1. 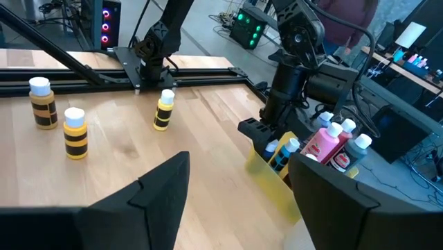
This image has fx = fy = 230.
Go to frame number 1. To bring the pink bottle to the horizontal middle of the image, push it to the left.
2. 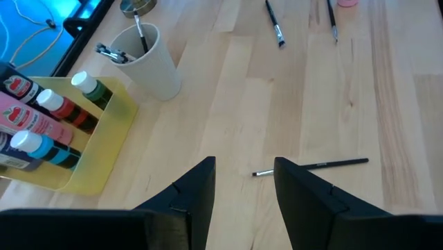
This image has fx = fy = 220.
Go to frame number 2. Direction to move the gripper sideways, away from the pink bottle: right.
